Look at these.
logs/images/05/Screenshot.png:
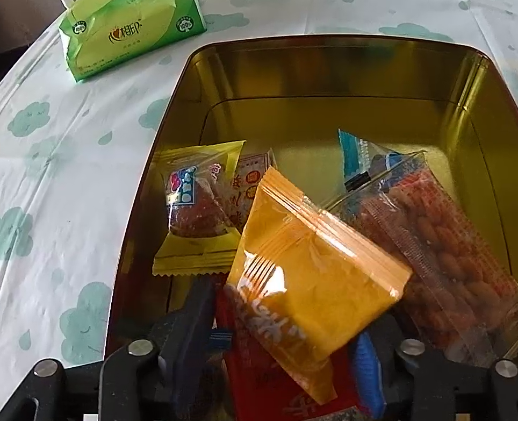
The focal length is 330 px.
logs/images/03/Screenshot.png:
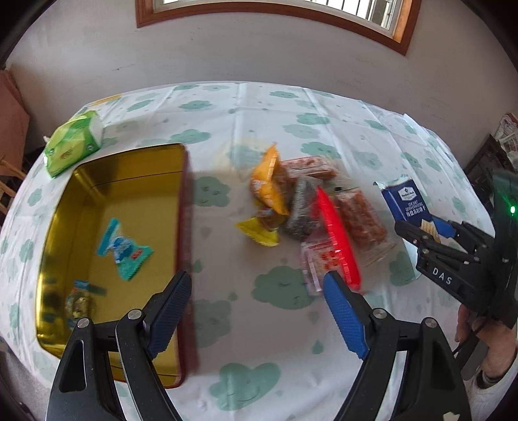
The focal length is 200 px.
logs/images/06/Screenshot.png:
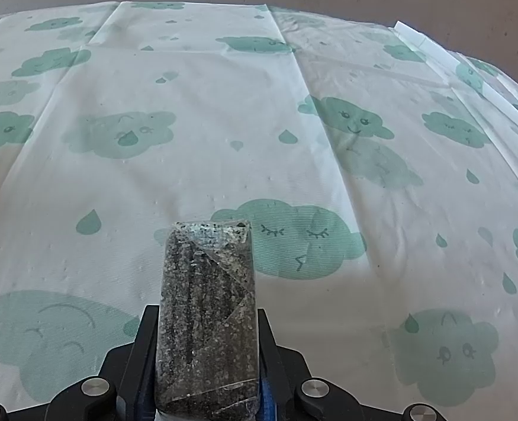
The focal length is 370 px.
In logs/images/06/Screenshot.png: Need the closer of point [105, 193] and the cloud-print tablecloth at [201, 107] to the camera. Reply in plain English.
Point [105, 193] and the cloud-print tablecloth at [201, 107] differ in depth, and the closer of them is point [105, 193].

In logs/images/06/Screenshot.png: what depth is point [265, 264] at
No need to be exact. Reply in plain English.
Point [265, 264] has a depth from the camera of 0.15 m.

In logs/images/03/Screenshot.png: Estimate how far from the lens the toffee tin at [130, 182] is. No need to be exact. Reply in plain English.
The camera is separated from the toffee tin at [130, 182] by 0.23 m.

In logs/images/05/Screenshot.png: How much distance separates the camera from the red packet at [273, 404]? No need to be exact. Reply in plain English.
The z-distance from the camera to the red packet at [273, 404] is 0.12 m.

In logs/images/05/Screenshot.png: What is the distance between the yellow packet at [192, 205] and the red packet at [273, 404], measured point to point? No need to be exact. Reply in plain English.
The 3D distance between the yellow packet at [192, 205] and the red packet at [273, 404] comes to 0.09 m.

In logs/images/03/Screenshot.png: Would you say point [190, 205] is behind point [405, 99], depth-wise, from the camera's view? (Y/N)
N

